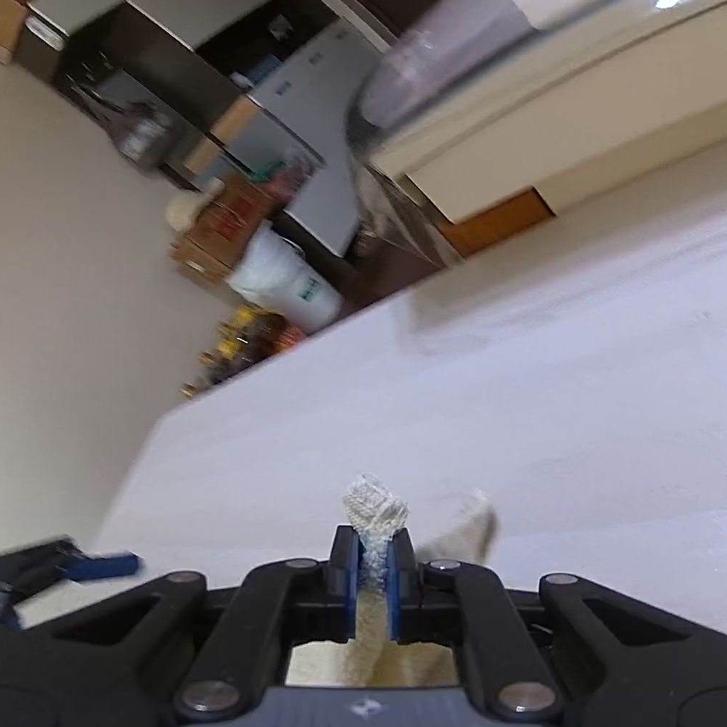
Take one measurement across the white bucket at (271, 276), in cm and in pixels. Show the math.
Actual span ≈ 24.6 cm
Opposite edges: (268, 309), (305, 261)
Apparent span = √((305 - 268)² + (309 - 261)²) = 61 px
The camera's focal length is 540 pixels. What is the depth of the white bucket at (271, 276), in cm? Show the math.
Depth = focal length · actual span / apparent span = 540 · 24.6 / 61 = 217.8 cm
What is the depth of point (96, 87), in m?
1.852
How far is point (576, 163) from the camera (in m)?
0.200
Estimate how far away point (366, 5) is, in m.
2.522
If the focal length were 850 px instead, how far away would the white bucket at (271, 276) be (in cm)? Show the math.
Depth = focal length · actual span / apparent span = 850 · 24.6 / 61 = 342.8 cm
